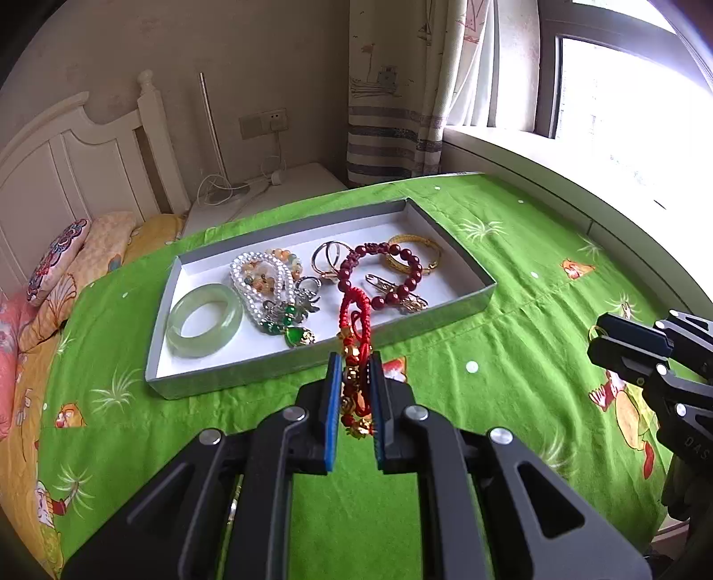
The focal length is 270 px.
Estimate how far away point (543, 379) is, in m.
0.171
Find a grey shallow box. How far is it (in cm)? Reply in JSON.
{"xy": [459, 288], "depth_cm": 24.5}
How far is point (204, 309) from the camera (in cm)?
24.3
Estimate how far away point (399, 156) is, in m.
0.728
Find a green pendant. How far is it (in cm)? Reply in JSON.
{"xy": [298, 337], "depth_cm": 21.2}
